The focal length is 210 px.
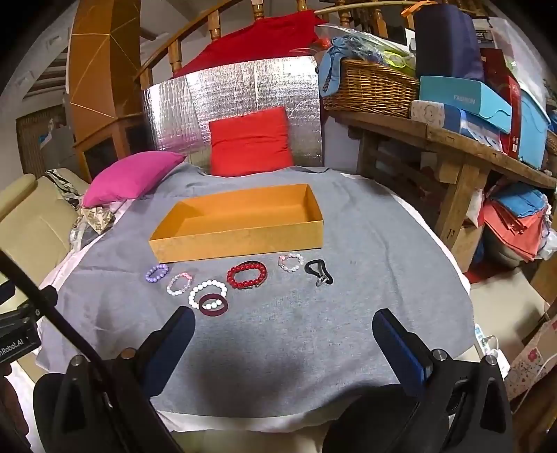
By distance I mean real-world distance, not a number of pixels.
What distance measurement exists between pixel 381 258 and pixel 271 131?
33.94 inches

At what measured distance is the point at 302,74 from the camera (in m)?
0.84

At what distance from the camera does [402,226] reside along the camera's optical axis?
0.47 m

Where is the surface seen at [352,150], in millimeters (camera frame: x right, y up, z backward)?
(417, 567, -1142)

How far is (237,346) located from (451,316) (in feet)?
1.16

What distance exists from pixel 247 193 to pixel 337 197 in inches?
9.95

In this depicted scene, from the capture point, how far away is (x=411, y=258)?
0.38 m

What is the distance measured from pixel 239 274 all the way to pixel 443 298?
37.7 cm

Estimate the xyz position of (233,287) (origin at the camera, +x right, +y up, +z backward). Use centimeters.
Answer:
(-8.2, -7.1, -35.0)

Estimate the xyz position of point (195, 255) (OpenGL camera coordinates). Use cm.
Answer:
(-17.7, -1.9, -41.4)

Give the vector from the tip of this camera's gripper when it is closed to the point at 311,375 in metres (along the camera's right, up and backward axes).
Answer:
(0.035, -0.126, -0.102)

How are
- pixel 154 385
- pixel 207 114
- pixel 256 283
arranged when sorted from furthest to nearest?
1. pixel 207 114
2. pixel 256 283
3. pixel 154 385

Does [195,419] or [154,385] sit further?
[195,419]

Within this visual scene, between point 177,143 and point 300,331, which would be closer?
point 300,331

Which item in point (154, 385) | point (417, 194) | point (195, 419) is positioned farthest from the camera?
point (417, 194)

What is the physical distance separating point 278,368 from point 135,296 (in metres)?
0.31

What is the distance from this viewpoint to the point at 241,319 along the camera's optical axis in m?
0.30

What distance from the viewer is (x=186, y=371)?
0.24 metres

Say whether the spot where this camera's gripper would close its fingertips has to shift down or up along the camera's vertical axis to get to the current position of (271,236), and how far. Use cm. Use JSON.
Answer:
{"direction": "up", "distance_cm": 5.3}

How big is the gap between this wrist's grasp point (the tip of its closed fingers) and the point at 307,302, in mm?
198

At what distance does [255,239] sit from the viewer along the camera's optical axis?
39.6 cm

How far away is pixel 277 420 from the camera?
20.6 cm

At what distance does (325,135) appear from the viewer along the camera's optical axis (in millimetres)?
1085

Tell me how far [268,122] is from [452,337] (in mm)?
1111

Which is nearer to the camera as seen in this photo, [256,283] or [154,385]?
[154,385]

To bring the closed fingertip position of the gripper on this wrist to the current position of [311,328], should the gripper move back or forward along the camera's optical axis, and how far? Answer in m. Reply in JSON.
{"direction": "forward", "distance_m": 0.154}

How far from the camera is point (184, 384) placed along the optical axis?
0.23 meters
